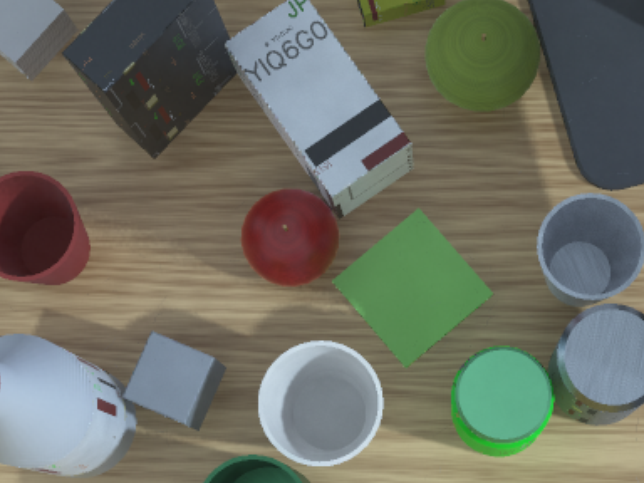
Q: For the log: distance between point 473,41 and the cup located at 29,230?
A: 1.1 feet
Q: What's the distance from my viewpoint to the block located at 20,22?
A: 4.0 feet
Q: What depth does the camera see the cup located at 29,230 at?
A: 4.1 feet
